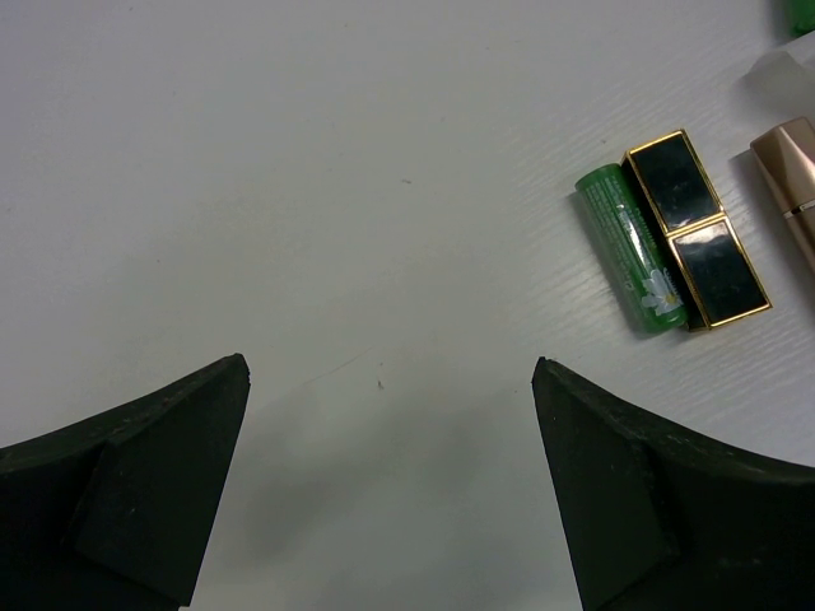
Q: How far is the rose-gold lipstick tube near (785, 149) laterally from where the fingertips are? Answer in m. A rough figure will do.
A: right: 0.14 m
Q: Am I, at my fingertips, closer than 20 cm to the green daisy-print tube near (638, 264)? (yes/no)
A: yes
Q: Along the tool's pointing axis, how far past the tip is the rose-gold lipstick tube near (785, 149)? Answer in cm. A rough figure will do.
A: about 8 cm
